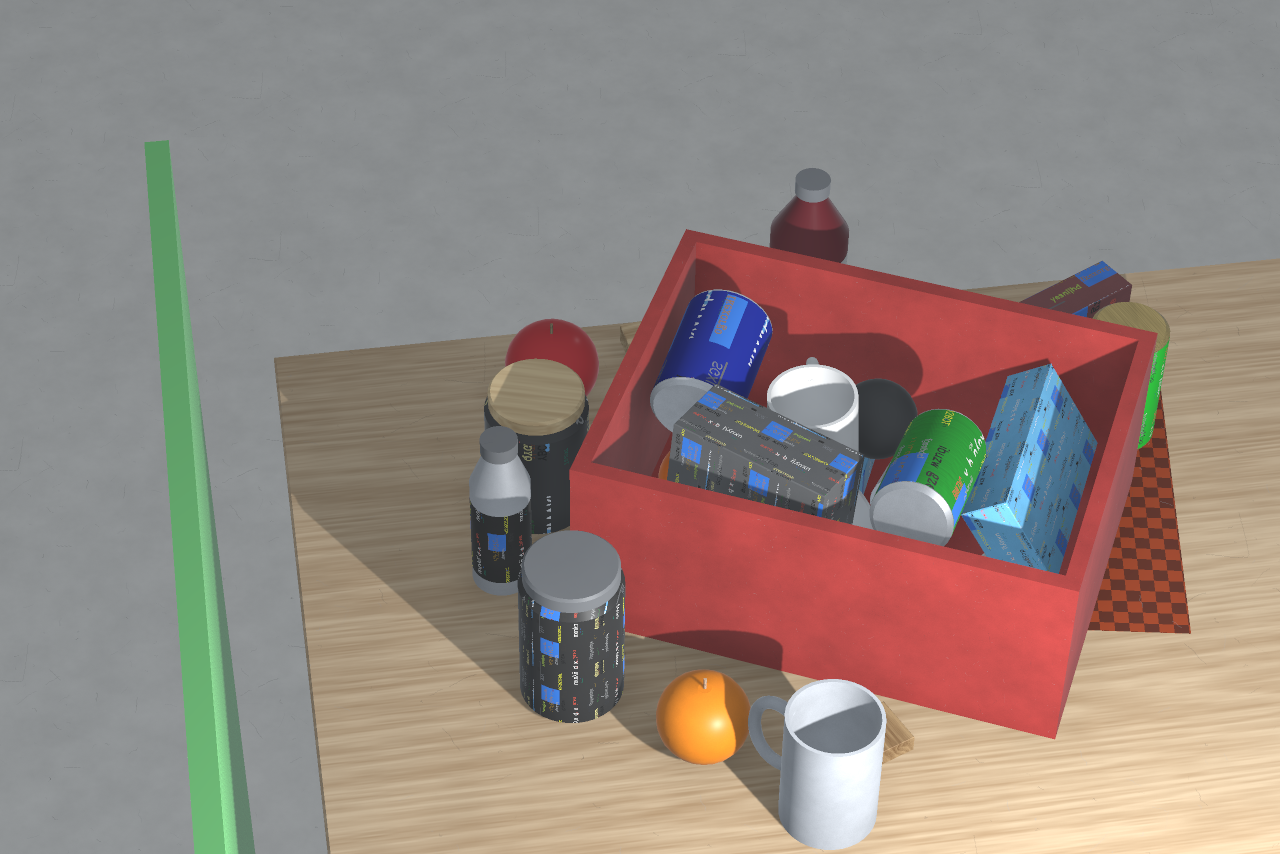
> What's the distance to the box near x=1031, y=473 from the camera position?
2.44 m
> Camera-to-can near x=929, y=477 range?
2.35 m
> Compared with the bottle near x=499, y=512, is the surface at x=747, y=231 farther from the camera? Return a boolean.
True
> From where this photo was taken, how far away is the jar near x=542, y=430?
2.48 m
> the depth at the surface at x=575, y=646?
2.35 m
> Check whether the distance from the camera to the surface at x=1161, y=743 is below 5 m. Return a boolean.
True
